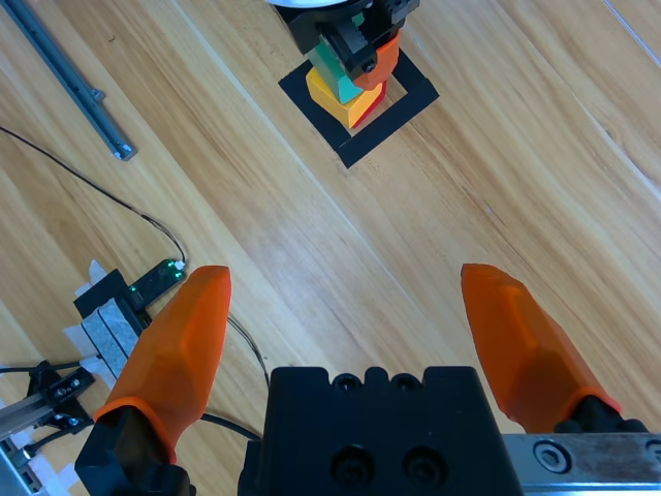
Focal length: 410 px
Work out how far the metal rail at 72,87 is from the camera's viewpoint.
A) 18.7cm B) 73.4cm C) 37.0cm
C
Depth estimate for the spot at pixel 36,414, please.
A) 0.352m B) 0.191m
A
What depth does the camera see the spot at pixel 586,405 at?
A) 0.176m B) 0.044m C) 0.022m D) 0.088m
D
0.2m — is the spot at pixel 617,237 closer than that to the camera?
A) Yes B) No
B
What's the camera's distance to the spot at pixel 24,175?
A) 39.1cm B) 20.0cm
A
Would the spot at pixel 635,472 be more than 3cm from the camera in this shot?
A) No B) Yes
B
